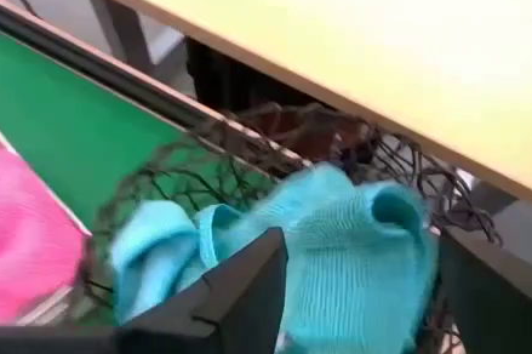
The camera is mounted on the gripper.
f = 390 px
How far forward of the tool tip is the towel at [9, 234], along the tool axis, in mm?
around 139 mm

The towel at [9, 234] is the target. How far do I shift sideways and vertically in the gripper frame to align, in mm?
left by 226 mm, then down by 69 mm

